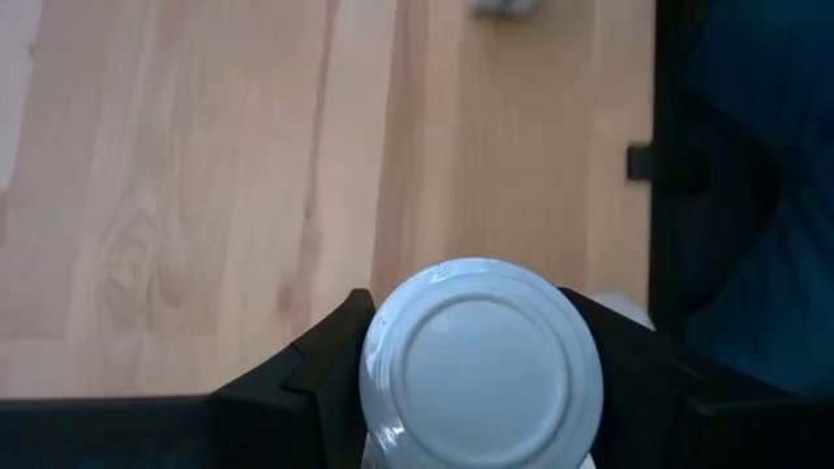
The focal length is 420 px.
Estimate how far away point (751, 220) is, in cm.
55.1
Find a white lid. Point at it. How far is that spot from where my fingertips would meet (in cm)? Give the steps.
Where the fingertips would meet: at (459, 312), depth ≈ 11.0 cm
White lid: at (482, 373), depth ≈ 7.7 cm
Ahead = object depth − fingertip depth = 7.7 − 11.0 = -3.3 cm
Right of the fingertips ≈ 0.1 cm
Down from the fingertips ≈ 0.6 cm
Distance = √(ahead² + right² + down²) = √((-3.3)² + 0.1² + 0.6²) = 3.4 cm
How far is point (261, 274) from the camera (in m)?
0.27
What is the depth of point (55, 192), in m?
0.27
